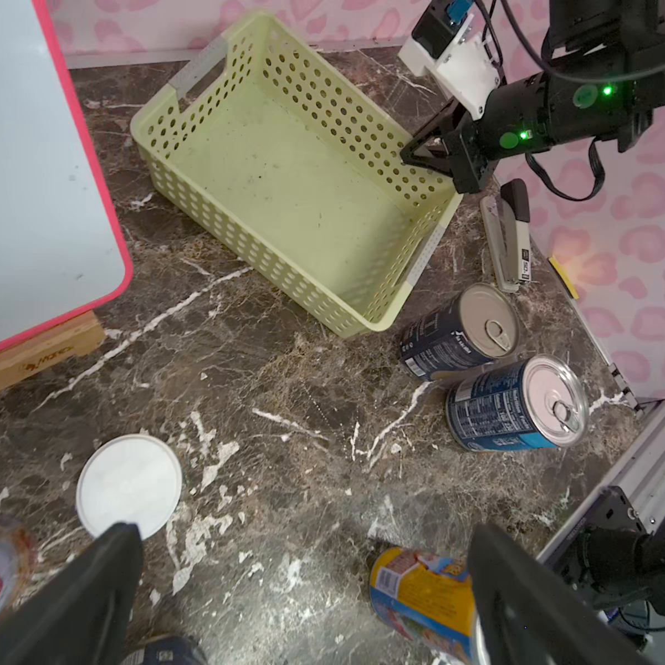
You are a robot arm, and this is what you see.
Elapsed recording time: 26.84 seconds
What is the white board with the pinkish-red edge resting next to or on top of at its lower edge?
A light brown wooden piece
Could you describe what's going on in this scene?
A dark, marbled surface with pale veins holds an empty plastic basket, several cans, a white round disc and a white board with a pinkish-red edge. A black robotic arm with green lights reaches in from the upper right, its gripper at the basket's edge. Pink patterned material is visible along the top and right, and dark gripper fingers show at the bottom.
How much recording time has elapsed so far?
The elapsed recording time is 26.84 seconds.
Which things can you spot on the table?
Basket, cans, white disc, white board, wooden piece, marker-like object
Which gripper-frame move puts the fingers right at the pale green basket at (291, 173)?
Left by 1.7 cm, up by 4.3 cm, forward by 43.9 cm.
